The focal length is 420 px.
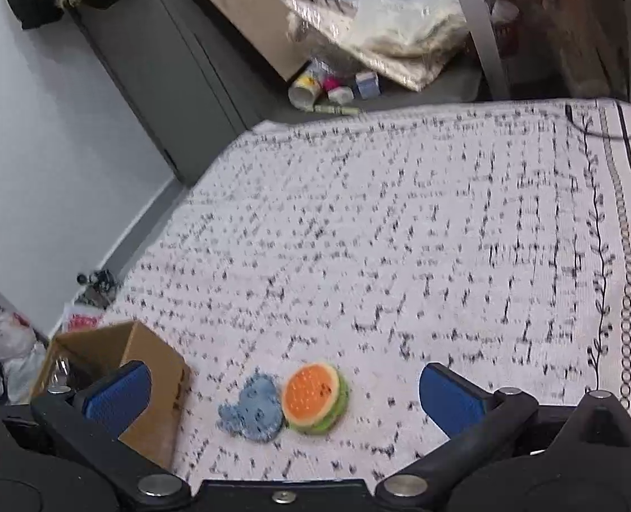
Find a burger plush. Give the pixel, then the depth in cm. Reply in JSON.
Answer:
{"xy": [316, 399], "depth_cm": 31.2}

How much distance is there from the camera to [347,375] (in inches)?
13.79

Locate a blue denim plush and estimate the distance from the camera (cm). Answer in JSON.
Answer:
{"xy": [252, 407], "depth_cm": 34.5}

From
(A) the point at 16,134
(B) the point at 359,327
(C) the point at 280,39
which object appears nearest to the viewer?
(B) the point at 359,327

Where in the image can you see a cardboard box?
[154, 360]

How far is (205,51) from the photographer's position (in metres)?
1.23

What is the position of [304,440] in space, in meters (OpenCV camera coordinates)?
(-0.007, 0.151, 0.321)

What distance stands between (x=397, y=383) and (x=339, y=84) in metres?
0.70

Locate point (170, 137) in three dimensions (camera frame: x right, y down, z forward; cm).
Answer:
(-59.6, -49.6, 162.1)

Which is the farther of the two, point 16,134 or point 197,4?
point 16,134

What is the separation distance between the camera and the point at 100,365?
43.8 cm

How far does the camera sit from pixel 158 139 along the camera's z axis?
1656 millimetres

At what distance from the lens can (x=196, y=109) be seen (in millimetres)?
1455

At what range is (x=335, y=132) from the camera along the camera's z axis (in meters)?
0.65

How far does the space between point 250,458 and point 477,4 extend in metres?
0.65

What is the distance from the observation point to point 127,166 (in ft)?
5.13

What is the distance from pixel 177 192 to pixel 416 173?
1.48 m

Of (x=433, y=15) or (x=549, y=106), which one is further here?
(x=433, y=15)

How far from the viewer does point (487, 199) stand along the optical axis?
42.6 centimetres

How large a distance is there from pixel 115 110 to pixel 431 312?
158.3cm
